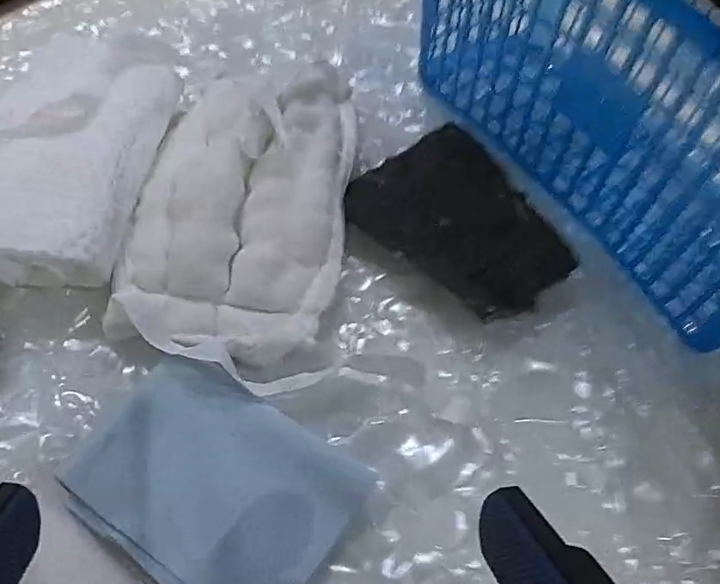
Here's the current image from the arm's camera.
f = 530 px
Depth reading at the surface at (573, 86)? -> Around 19.8 cm
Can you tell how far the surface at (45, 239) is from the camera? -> Around 16.9 cm
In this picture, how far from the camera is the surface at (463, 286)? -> Around 20.4 cm
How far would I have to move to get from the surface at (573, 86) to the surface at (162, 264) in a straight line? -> Around 18.2 cm
